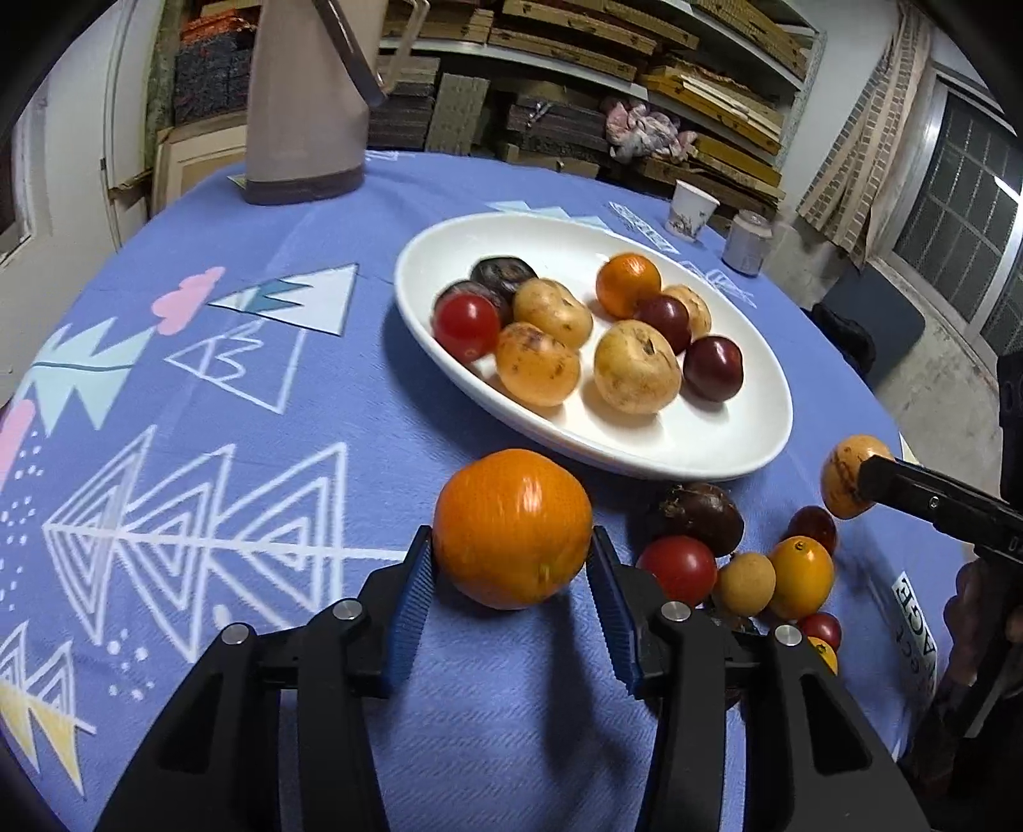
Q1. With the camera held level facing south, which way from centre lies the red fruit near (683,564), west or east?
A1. West.

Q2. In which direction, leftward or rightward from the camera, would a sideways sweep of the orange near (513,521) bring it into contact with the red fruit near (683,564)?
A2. Rightward.

